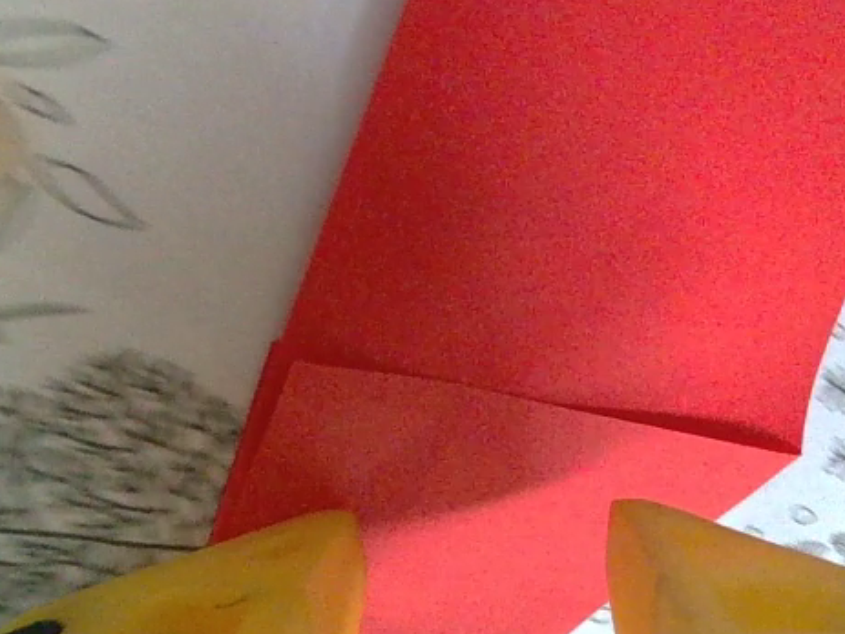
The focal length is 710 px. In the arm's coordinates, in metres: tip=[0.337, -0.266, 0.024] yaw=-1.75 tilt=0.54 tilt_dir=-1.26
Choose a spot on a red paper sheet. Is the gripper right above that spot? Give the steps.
Red paper sheet: at (480, 492)
Going straight down, the gripper lands at: (461, 518)
Error right in the picture ≈ 0.004 m
Error up in the picture ≈ 0.003 m
Picture right, in the arm's axes = (cos(yaw), sin(yaw)) = (cos(-1.75), sin(-1.75)) = (-0.178, -0.984)
Picture up, in the arm's axes = (-sin(yaw), cos(yaw)) = (0.984, -0.178)
Move = error right × picture right + error up × picture up = 0.004 × (-0.178, -0.984) + 0.003 × (0.984, -0.178) = (0.002, -0.004) m
Target = tip + move = (0.337, -0.266) + (0.002, -0.004) = (0.339, -0.270) m
Length of the move = √(0.002² + (-0.004)²) = 0.004 m
Lined up (within 0.02 m)? 0.004 < 0.02, so yes
